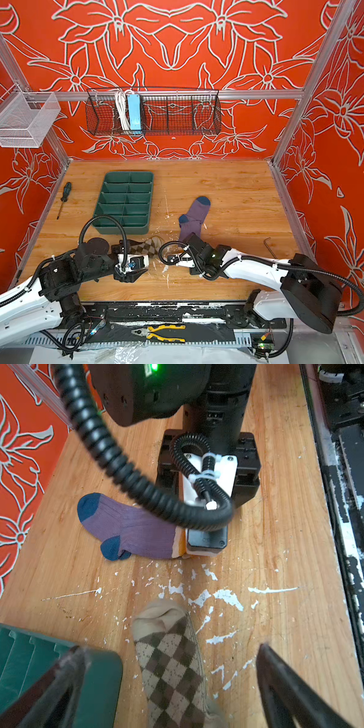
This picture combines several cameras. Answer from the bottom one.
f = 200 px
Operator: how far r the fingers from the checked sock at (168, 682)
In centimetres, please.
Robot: 18.0 centimetres
